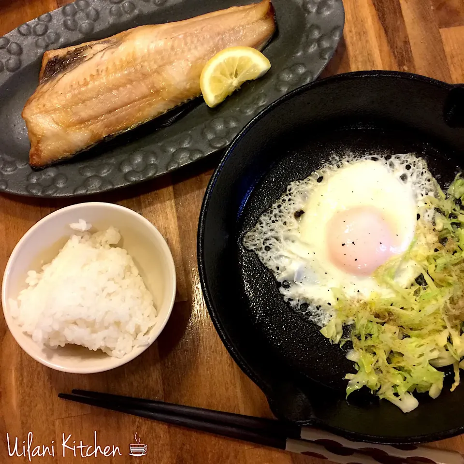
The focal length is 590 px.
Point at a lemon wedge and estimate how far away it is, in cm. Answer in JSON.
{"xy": [231, 72], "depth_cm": 40.7}
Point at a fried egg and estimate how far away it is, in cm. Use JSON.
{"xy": [343, 229], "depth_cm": 37.9}
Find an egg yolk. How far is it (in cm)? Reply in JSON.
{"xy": [360, 240], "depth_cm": 37.6}
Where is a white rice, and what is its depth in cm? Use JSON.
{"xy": [87, 297], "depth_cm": 35.8}
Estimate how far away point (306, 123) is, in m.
0.392
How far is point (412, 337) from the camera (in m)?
0.369
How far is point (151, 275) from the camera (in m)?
0.393
